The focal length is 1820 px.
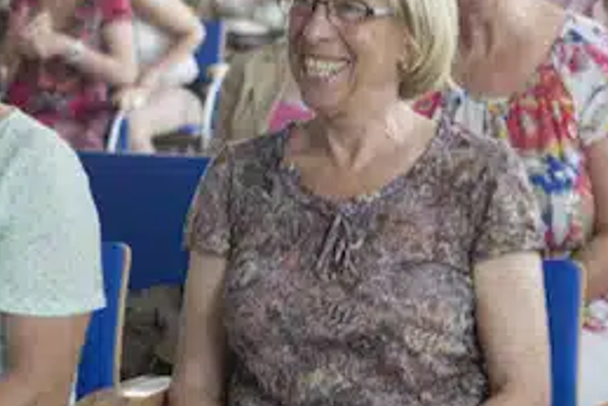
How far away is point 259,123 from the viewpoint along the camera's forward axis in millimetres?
3884

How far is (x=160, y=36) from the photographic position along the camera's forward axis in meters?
5.92

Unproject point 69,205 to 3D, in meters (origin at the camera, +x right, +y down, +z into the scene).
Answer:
(-0.31, 0.00, 2.39)

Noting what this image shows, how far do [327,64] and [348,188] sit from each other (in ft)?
0.52

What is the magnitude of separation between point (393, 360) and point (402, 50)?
40 cm

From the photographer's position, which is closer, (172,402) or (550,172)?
(172,402)

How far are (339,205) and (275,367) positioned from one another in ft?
0.70

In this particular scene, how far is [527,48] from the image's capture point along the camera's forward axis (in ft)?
9.47

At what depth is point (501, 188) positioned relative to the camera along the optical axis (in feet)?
7.26

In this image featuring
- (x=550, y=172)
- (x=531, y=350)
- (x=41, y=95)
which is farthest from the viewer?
(x=41, y=95)

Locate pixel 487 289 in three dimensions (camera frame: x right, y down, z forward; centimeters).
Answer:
(22, 11, 220)

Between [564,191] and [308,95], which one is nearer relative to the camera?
[308,95]

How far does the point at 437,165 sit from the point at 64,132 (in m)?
2.91

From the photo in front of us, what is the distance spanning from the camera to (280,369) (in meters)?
2.25

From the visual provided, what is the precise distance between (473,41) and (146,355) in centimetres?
89

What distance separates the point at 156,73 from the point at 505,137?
2981 mm

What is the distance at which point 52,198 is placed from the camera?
2376mm

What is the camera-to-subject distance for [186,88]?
20.2ft

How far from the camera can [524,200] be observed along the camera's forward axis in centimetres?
222

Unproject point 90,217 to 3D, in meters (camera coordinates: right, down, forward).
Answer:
(-0.28, 0.02, 2.43)

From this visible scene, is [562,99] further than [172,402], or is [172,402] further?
[562,99]

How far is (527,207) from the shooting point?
2.22m

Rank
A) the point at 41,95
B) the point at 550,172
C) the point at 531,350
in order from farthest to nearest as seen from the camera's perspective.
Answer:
1. the point at 41,95
2. the point at 550,172
3. the point at 531,350
